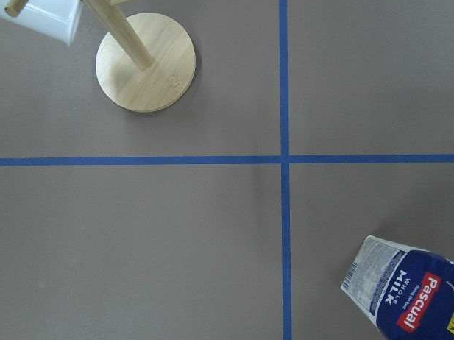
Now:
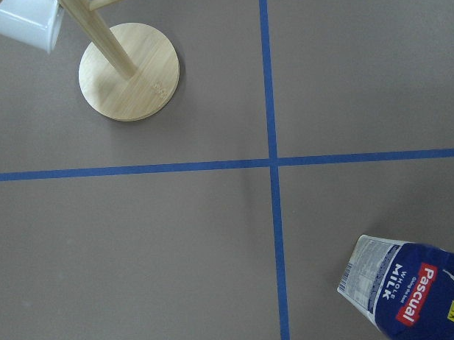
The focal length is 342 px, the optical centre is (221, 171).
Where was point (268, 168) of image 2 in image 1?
[279, 165]
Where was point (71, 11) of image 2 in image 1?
[92, 6]
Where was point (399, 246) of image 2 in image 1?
[404, 253]
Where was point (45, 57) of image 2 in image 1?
[62, 44]
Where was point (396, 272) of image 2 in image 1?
[400, 278]
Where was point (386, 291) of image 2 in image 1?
[389, 296]
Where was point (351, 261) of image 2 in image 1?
[356, 261]
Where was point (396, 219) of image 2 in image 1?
[404, 222]
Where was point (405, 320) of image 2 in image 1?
[405, 326]
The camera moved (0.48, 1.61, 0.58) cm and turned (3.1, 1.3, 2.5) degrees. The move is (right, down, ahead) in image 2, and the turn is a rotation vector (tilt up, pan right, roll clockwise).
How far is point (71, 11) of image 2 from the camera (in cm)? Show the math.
Same point in image 1: (92, 6)
Lens distortion: small
With the camera's turn undone = (92, 6) rotated by (-3.1, -1.3, -2.5) degrees = (80, 33)
Shift in y = 33 - 11 = 22 px
Pixels from centre = 33 - 171 = -138 px
Depth = (focal length * move down - pixels from centre * move ahead) / shift = (342 * 1.61 - (-138) * 0.58) / 22 = (550.62 - (-80.04)) / 22 = 630.66 / 22 = 28.7 cm
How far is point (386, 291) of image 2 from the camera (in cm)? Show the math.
Same point in image 1: (389, 296)
Lens distortion: small
With the camera's turn undone = (389, 296) rotated by (-3.1, -1.3, -2.5) degrees = (389, 308)
Shift in y = 308 - 291 = 17 px
Pixels from centre = 308 - 171 = 137 px
Depth = (focal length * move down - pixels from centre * move ahead) / shift = (342 * 1.61 - 137 * 0.58) / 17 = (550.62 - 79.46) / 17 = 471.16 / 17 = 27.7 cm
